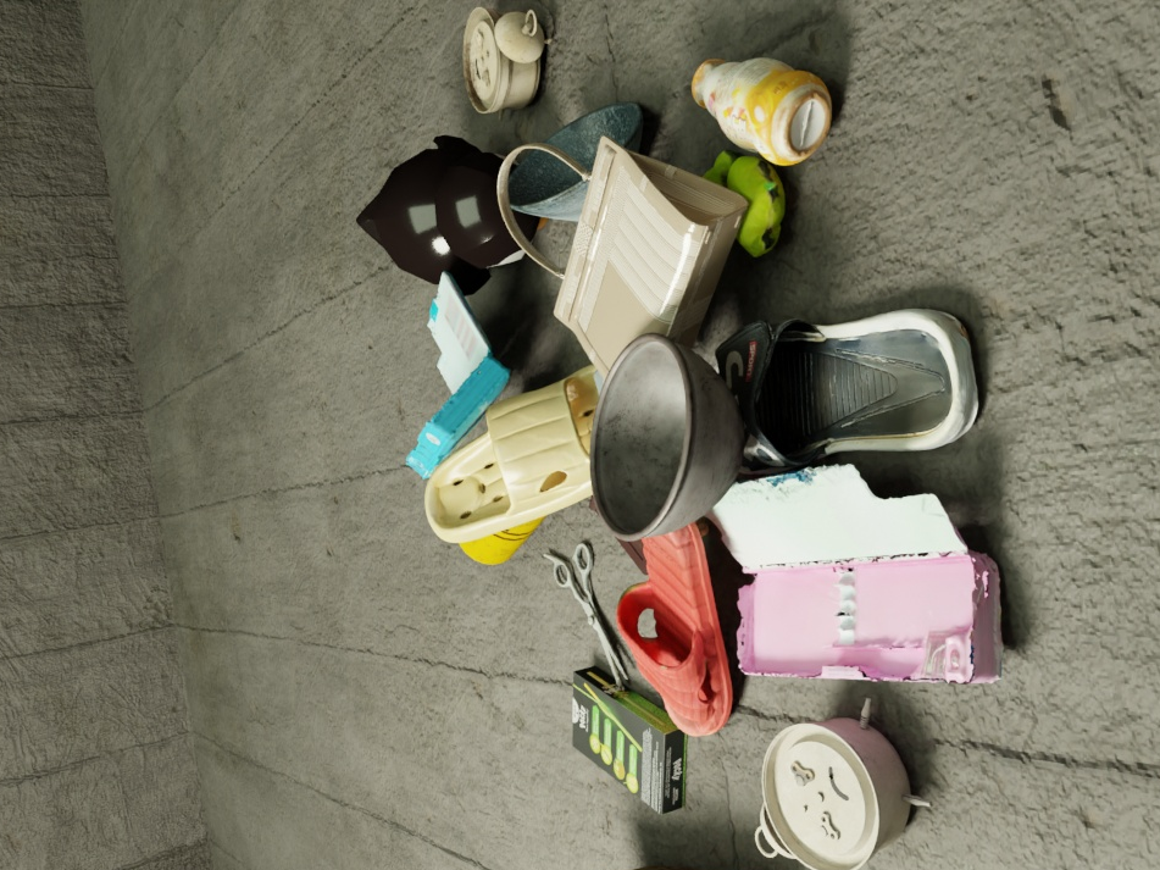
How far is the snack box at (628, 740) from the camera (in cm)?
104.5
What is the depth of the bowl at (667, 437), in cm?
79.1
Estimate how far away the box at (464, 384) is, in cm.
112.6
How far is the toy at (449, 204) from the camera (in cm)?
105.9
